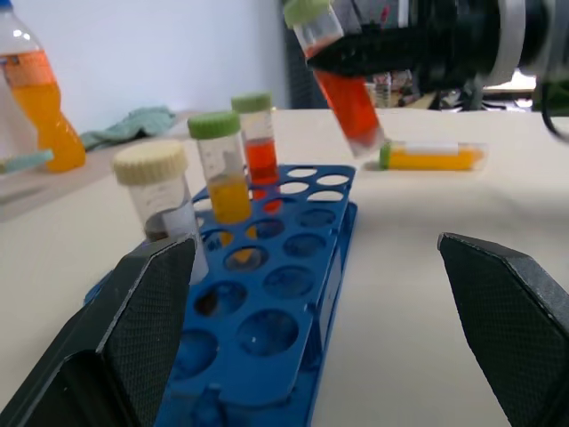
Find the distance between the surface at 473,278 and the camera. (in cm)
8.3 cm
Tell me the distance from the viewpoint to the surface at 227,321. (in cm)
16.8 cm
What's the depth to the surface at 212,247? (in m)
0.241 m
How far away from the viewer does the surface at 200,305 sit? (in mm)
188 mm
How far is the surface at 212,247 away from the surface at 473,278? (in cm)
18.5 cm
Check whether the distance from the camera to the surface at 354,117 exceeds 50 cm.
no
